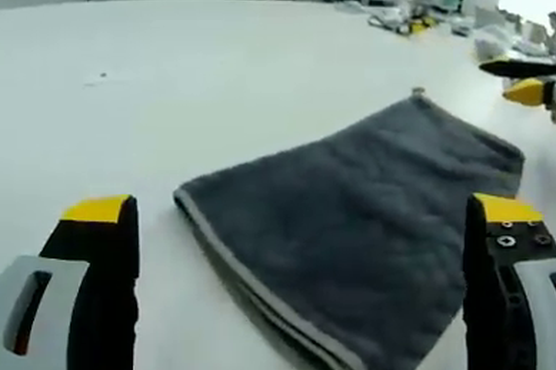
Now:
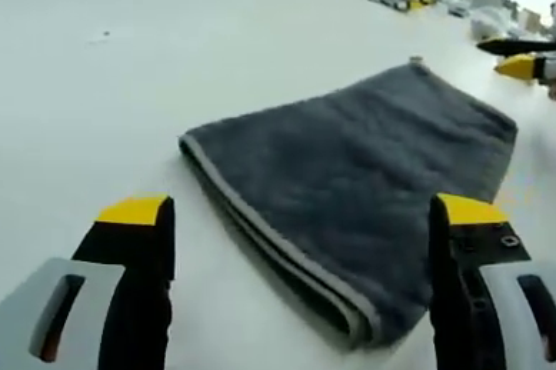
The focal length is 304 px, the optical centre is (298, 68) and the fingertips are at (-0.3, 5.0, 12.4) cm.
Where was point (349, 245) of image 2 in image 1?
[343, 301]
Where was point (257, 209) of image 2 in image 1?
[251, 267]
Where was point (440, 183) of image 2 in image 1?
[442, 228]
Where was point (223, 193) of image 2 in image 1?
[217, 251]
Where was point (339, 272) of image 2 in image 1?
[331, 330]
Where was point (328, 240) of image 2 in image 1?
[321, 298]
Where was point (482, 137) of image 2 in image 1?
[487, 172]
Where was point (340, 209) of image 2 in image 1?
[336, 264]
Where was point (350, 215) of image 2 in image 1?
[346, 269]
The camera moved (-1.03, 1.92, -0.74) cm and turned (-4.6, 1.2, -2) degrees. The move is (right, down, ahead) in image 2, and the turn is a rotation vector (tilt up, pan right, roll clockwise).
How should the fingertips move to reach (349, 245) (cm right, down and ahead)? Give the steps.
Same point in image 1: (343, 301)
Lens distortion: large, but it mostly cancels out here
Without the rotation = (343, 301) rotated by (4.6, -1.2, 2) degrees = (327, 265)
Disparity in x = 327 - 349 = -22 px
Pixels from centre = 327 - 298 = 29 px
Depth = (focal length × move right - pixels from centre × move ahead) / disparity = (304 × (-1.03) - 29 × (-0.74)) / (-22) = (-313.12 - (-21.46)) / (-22) = -291.66 / (-22) = 13.3 cm
Right of the camera ≈ 2.6 cm
Down from the camera ≈ 8.9 cm
Offset = (right, down, depth) - fingertips = (2.6, 8.9, 13.3) - (-0.3, 5.0, 12.4) = (2.9, 3.9, 0.9) cm
Between the fingers? no
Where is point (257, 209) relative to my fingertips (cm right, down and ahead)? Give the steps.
Same point in image 1: (251, 267)
Lens distortion: too large to triangulate
Depth by eye ≈ 15.5 cm
Right of the camera ≈ -2.3 cm
Down from the camera ≈ 7.9 cm
Offset = (right, down, depth) - fingertips = (-2.3, 7.9, 15.5) - (-0.3, 5.0, 12.4) = (-2.0, 2.9, 3.1) cm
Between the fingers? no
